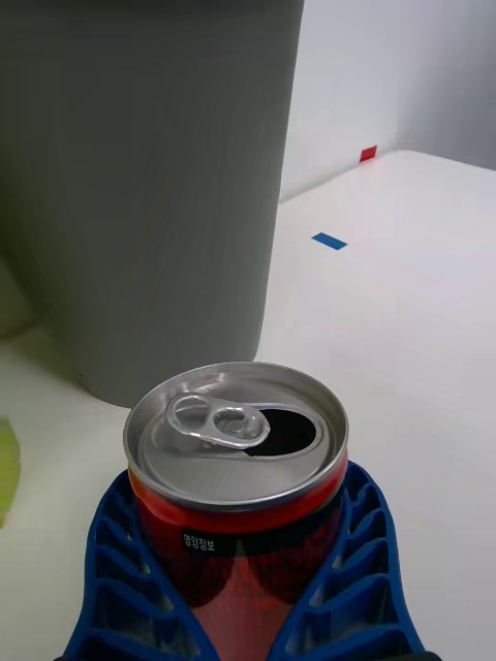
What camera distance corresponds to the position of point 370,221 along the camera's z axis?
0.49 metres

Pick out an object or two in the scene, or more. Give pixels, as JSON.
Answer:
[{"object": "red can", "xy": [238, 455]}]

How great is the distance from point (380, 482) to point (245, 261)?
154 mm

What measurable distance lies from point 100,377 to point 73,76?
0.595 ft

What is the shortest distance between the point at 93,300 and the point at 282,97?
0.14 m

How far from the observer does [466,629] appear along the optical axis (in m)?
0.19

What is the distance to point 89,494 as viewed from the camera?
240mm

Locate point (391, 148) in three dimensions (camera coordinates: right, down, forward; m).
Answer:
(0.236, -0.301, 0.659)

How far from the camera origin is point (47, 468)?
0.25 meters

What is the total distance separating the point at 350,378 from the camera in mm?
304

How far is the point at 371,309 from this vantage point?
0.36 metres

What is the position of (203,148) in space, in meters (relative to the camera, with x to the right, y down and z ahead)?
(-0.018, -0.078, 0.170)

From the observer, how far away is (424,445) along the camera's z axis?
25.9 centimetres

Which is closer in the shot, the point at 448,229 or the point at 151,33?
the point at 151,33

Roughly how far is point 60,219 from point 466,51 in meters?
0.77

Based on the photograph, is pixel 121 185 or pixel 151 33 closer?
pixel 151 33

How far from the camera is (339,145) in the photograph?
1.842 ft
